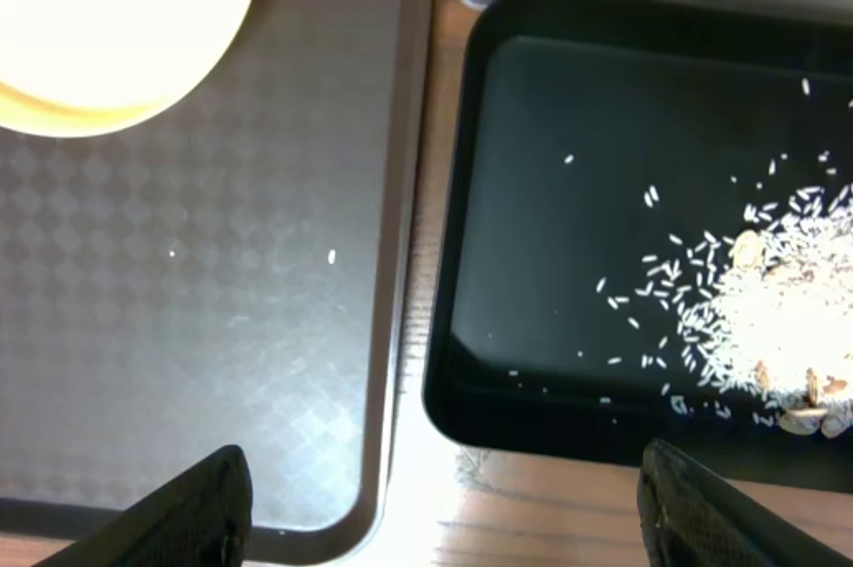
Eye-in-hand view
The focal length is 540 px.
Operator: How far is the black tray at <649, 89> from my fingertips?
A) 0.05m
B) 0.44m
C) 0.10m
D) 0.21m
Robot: D
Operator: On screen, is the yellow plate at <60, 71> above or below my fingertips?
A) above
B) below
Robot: A
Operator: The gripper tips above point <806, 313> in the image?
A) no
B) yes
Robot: A
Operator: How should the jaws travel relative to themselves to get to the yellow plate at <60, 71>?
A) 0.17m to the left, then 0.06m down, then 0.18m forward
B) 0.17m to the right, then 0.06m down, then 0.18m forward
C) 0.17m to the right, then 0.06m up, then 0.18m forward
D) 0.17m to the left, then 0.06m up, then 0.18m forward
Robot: D
